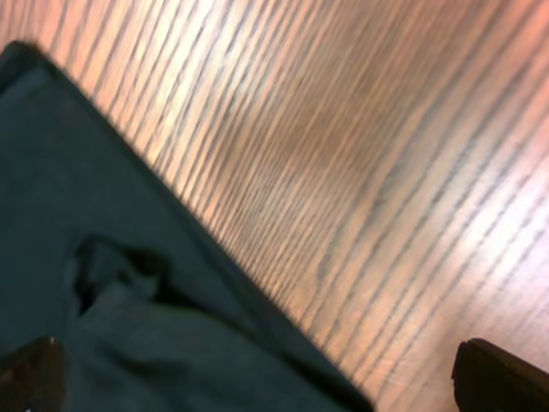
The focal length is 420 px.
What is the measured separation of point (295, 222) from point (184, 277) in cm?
6.7

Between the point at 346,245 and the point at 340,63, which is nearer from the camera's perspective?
the point at 340,63

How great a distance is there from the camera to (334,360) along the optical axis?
0.752 ft

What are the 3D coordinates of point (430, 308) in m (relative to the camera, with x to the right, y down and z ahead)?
(0.079, 0.052, 0.214)

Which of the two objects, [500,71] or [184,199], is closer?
[500,71]

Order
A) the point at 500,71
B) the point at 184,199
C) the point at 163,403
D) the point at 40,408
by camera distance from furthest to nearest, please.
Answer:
the point at 163,403, the point at 184,199, the point at 500,71, the point at 40,408

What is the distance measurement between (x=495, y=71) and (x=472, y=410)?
14.0 cm

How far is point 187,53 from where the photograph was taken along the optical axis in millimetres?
181

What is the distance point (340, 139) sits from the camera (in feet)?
0.619

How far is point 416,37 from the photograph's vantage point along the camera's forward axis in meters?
0.172

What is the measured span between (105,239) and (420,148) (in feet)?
0.529

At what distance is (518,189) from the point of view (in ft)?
0.623

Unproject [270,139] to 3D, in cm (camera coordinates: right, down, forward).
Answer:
(-0.2, -3.1, 19.1)

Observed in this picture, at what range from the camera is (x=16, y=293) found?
0.230 metres

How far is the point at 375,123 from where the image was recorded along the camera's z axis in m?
0.185

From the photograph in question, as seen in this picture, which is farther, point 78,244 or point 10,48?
point 78,244

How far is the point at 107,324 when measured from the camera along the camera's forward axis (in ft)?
0.761

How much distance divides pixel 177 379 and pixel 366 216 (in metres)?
0.145

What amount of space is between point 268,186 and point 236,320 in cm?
7.8

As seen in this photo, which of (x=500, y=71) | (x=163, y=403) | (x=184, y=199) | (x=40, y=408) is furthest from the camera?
(x=163, y=403)

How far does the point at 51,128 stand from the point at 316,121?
0.126 metres

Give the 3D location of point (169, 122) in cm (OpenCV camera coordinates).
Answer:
(-4.9, -3.9, 19.2)

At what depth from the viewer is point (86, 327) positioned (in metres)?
0.234
